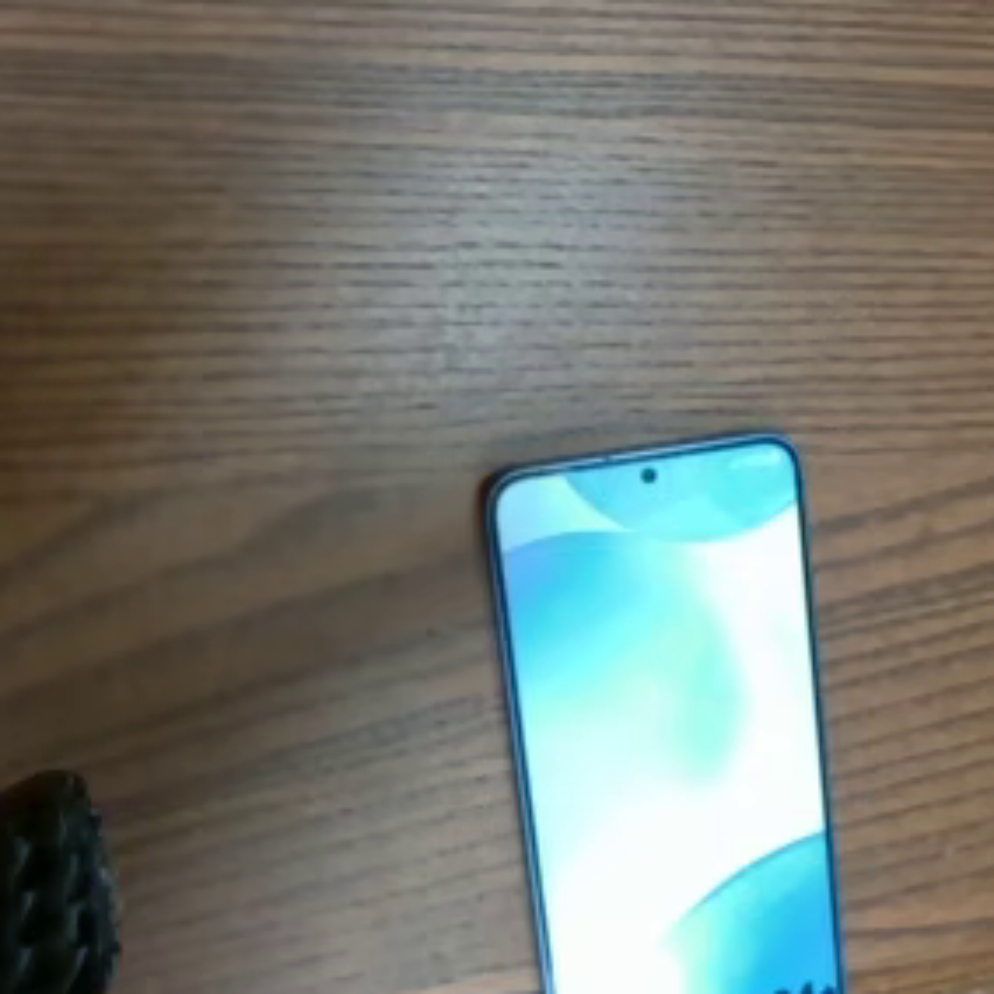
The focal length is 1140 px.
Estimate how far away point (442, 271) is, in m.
0.252
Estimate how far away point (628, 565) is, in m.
0.261
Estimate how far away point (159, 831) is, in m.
0.245
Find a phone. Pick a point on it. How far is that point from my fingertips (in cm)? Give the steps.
Where the fingertips would meet: at (642, 835), depth ≈ 9.5 cm
Phone: at (645, 540), depth ≈ 26.1 cm
Forward = object depth - fingertip depth = 26.1 - 9.5 = 16.6 cm
Right of the fingertips ≈ -0.1 cm
Down from the fingertips ≈ -0.9 cm
Distance = √(forward² + right² + down²) = √(16.6² + (-0.1)² + (-0.9)²) = 16.6 cm
